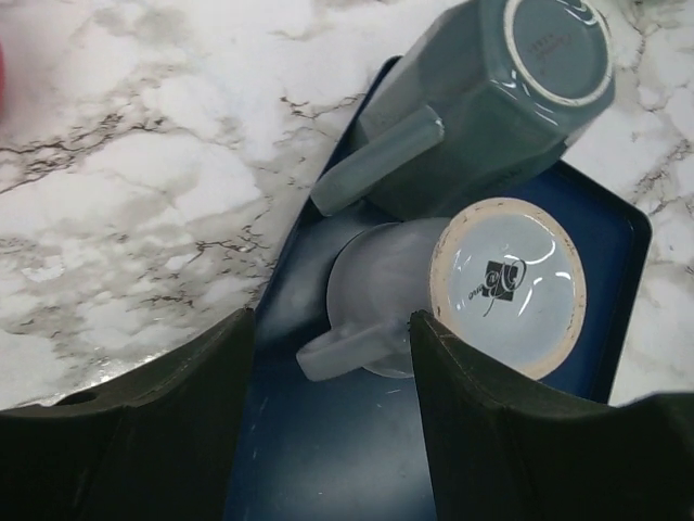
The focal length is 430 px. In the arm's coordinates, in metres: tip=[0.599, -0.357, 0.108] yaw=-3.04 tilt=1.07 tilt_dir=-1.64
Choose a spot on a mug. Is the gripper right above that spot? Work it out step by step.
Mug: pixel (495, 270)
Where the gripper would land: (293, 324)
Gap right in the image ≈ 0.055 m
Gap up in the image ≈ 0.018 m
Image right, in the arm's axes = (cos(yaw), sin(yaw)) = (cos(-3.04), sin(-3.04)) = (-0.995, -0.101)
Image up, in the arm's axes = (-sin(yaw), cos(yaw)) = (0.101, -0.995)
Move = gap right · image right + gap up · image up = 0.055 · (-0.995, -0.101) + 0.018 · (0.101, -0.995) = (-0.053, -0.023) m
New position = tip + move = (0.599, -0.357) + (-0.053, -0.023) = (0.546, -0.380) m
Distance to move = √((-0.053)² + (-0.023)²) = 0.058 m
Lined up (within 0.02 m)? 0.058 ≥ 0.02, so no
